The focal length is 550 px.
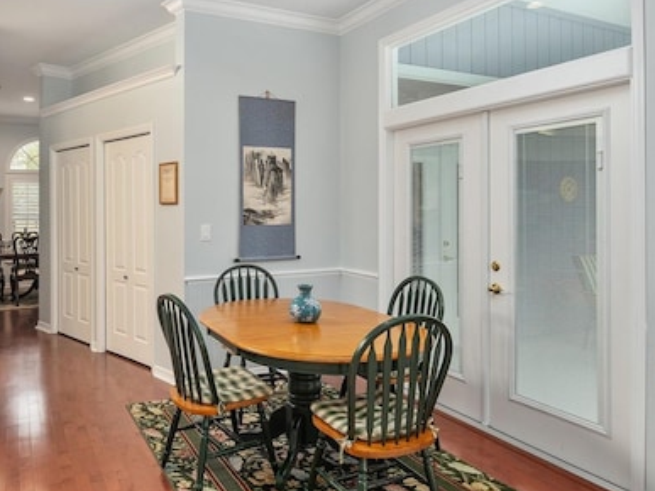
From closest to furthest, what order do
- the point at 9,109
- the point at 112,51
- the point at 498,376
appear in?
the point at 498,376 → the point at 112,51 → the point at 9,109

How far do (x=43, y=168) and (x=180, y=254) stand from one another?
277 centimetres

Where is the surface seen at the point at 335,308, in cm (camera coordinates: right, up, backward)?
(4, -40, -354)

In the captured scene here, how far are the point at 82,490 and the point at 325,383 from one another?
2.04 m

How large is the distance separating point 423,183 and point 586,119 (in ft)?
4.10

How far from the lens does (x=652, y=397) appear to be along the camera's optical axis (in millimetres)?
2638

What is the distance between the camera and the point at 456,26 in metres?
3.63

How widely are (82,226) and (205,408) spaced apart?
11.6 feet

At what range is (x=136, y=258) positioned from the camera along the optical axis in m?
4.79

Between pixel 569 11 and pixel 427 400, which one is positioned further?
pixel 569 11

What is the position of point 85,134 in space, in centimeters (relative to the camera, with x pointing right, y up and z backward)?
(-244, 111, -520)

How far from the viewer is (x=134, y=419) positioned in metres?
3.56

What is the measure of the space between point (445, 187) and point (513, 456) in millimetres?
1671

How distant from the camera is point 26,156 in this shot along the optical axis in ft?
30.4

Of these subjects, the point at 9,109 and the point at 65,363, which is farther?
the point at 9,109

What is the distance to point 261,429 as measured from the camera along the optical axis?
3289 millimetres

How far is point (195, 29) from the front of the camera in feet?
13.2

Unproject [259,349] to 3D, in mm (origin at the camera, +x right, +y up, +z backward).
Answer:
(-316, -470, -2509)

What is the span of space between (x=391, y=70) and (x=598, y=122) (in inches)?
66.6

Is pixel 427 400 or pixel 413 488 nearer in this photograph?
pixel 427 400

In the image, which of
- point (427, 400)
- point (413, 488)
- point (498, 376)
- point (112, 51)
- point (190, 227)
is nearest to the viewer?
point (427, 400)

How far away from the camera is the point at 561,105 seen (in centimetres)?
303

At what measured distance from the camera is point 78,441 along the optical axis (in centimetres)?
320
